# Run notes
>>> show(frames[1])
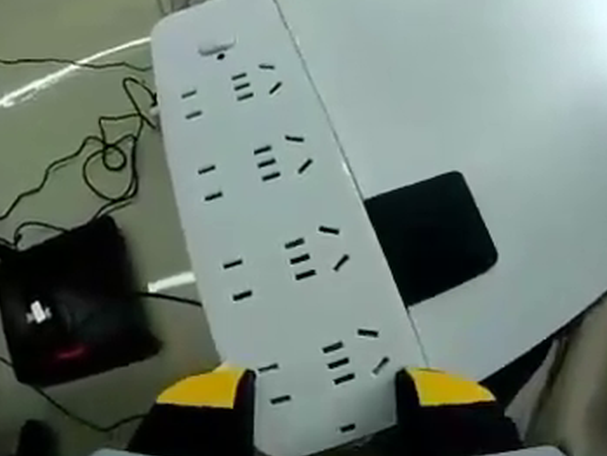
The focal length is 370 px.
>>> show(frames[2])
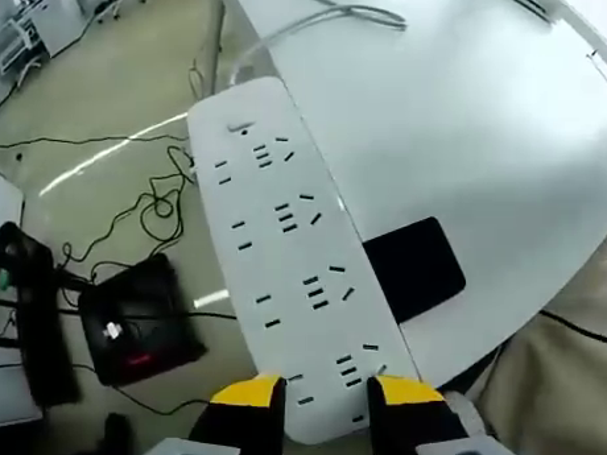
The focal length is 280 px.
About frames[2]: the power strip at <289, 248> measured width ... 7.2 centimetres
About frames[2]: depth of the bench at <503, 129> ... 20.5 centimetres
